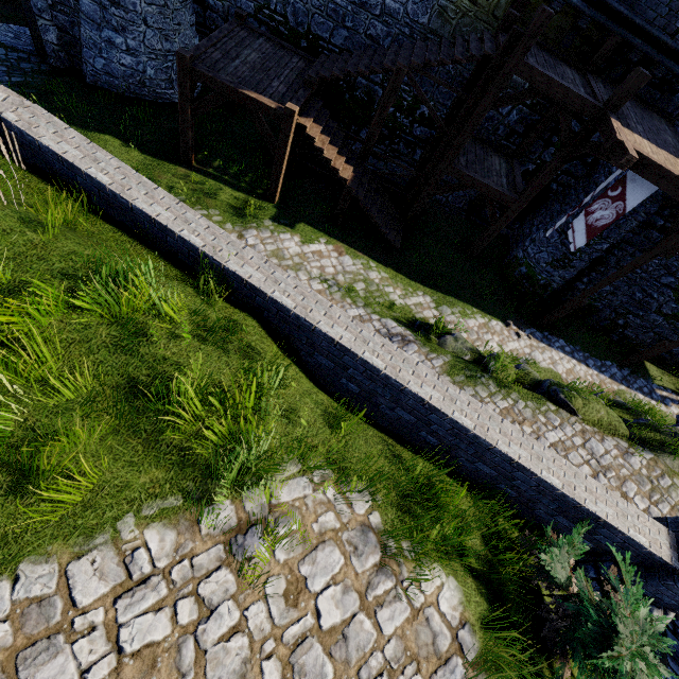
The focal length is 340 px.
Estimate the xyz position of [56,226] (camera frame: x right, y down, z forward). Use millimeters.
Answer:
(-3543, -1416, 4254)

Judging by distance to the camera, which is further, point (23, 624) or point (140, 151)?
point (140, 151)

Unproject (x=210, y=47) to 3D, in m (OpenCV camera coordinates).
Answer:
(-3.70, -8.39, 9.75)

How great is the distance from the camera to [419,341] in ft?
33.3

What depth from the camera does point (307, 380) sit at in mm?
5043

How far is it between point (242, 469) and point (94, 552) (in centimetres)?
127

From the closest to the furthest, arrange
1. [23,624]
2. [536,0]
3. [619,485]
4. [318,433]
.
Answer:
[23,624] < [318,433] < [619,485] < [536,0]

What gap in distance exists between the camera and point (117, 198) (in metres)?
4.67

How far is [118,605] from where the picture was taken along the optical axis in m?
2.66

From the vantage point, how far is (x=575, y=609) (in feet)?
13.5

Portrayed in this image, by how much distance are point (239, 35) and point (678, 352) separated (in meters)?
21.2

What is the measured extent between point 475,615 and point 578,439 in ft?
23.7

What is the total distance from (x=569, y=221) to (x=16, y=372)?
15533 mm

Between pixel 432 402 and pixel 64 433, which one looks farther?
pixel 432 402

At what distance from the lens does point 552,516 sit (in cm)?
531

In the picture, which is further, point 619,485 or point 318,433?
point 619,485

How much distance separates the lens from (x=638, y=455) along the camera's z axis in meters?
8.98

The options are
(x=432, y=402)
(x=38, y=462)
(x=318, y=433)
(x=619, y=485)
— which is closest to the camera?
(x=38, y=462)

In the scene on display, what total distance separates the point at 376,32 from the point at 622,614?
1587cm

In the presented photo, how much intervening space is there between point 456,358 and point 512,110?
998 cm

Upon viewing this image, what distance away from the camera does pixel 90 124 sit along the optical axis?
34.7 feet

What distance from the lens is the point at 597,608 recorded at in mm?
3836

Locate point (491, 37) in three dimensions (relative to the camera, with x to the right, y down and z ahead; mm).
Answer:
(4411, -8745, 9836)
